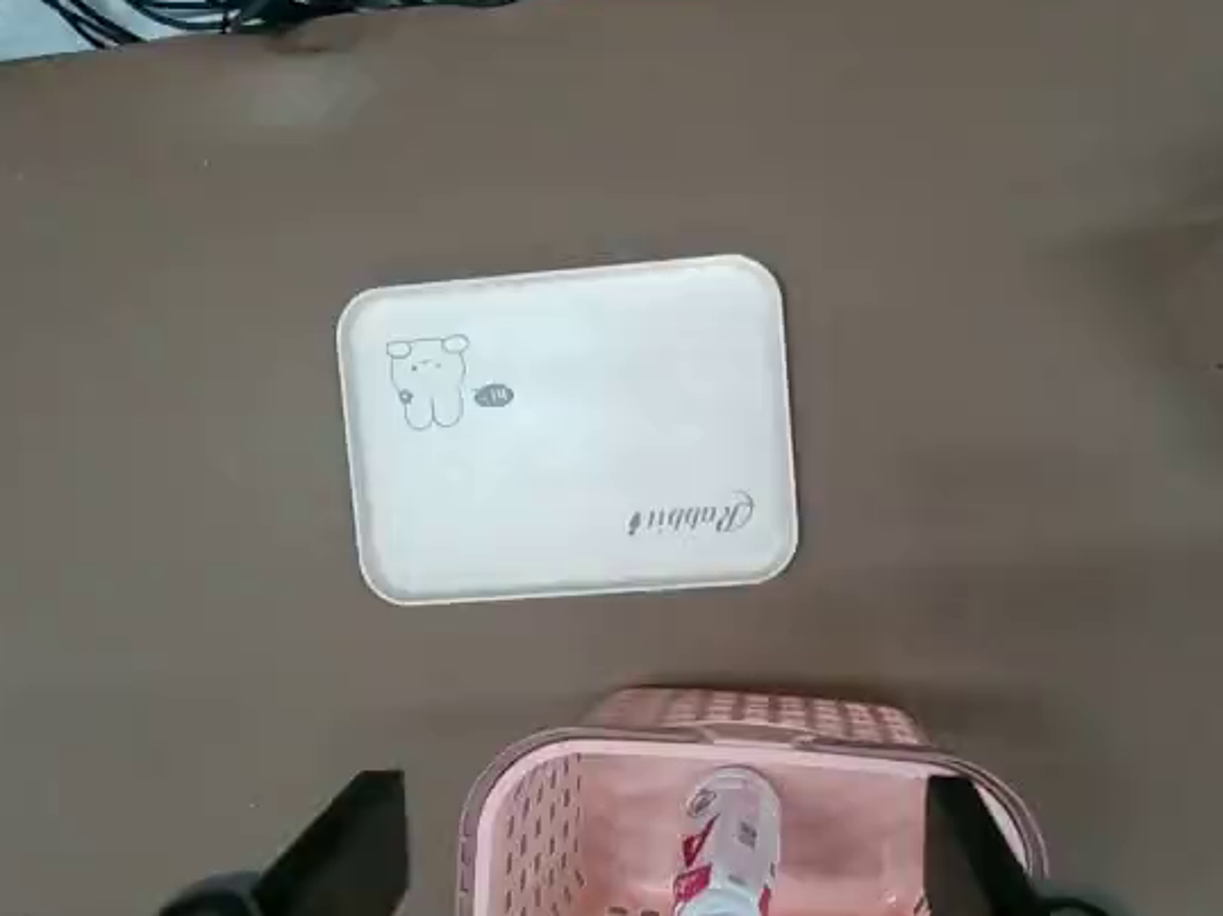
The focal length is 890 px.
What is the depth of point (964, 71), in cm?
57.9
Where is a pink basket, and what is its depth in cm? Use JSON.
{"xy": [569, 823], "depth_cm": 59.3}
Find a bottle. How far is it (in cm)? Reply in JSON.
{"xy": [730, 817], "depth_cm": 52.9}
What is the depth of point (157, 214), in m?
0.624
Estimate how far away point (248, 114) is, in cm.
61.4
